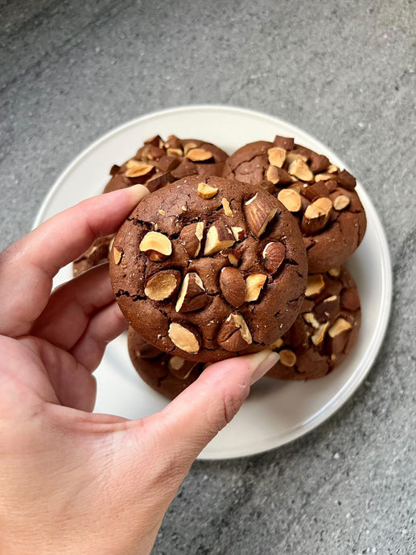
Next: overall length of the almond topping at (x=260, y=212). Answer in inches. 0.8in.
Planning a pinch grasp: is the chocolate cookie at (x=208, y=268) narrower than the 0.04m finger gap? No.
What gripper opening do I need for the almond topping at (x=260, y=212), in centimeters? 1.4cm.
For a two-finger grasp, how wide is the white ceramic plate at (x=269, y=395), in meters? 0.208m.
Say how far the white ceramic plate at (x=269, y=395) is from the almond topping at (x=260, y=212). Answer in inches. 5.7in.
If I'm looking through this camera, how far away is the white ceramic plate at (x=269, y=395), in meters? 0.428m.
